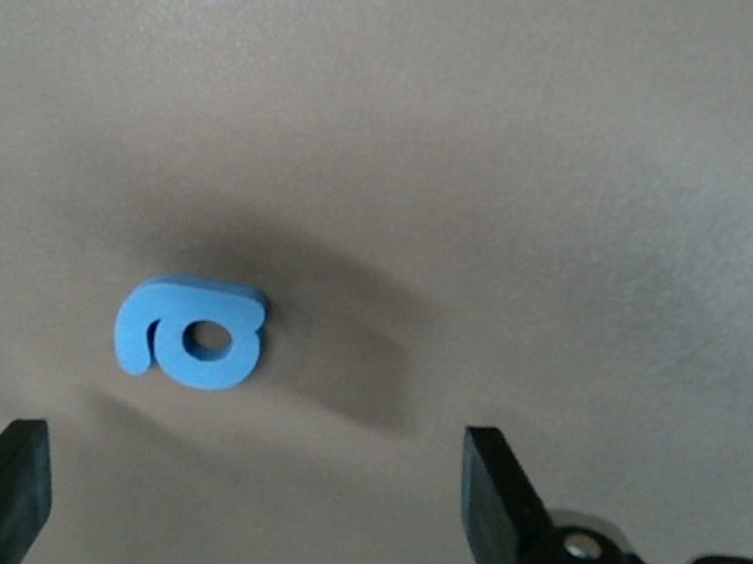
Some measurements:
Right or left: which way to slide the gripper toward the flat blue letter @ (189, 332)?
left
